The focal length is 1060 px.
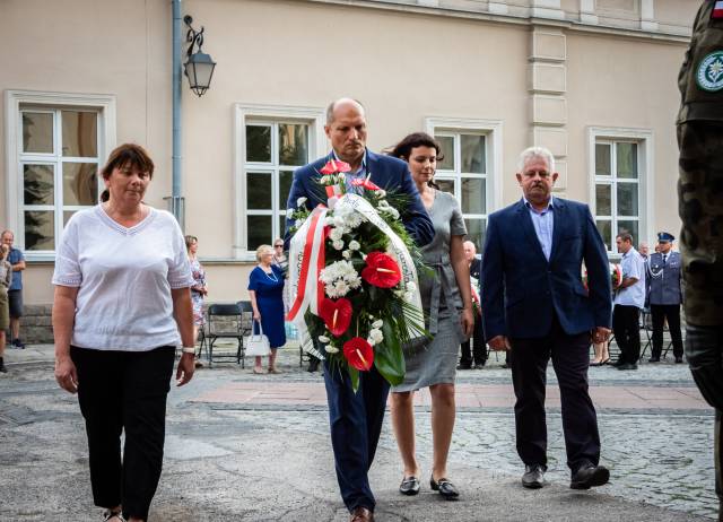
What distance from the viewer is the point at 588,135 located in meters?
20.3

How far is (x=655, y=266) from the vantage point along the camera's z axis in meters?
15.7

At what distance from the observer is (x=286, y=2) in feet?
58.1

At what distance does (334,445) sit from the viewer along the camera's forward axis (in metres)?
4.84

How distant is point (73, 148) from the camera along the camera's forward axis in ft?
54.9

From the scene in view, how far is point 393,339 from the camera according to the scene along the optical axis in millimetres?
4730

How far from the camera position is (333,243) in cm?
462

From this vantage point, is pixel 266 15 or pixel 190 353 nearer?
pixel 190 353

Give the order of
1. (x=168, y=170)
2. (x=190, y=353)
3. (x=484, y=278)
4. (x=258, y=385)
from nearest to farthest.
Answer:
(x=190, y=353)
(x=484, y=278)
(x=258, y=385)
(x=168, y=170)

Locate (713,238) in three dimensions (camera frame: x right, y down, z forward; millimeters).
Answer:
(960, -60, 2896)

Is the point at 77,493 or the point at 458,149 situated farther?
the point at 458,149

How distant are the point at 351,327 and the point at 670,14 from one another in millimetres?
18473

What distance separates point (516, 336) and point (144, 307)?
7.17ft

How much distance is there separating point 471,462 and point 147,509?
259 cm

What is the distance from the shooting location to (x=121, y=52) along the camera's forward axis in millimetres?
16688

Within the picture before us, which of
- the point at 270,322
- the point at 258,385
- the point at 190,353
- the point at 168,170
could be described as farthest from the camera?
the point at 168,170

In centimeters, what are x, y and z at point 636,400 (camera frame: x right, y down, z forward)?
(258, 131, 996)

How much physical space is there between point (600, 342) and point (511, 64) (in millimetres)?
14414

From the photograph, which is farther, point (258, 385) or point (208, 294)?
point (208, 294)

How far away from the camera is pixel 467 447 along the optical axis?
7246 mm

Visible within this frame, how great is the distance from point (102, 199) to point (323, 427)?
11.9 feet

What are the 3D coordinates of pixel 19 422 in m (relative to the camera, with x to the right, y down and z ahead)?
(-2.75, 1.30, 8.55)

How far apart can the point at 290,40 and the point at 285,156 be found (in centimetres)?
194
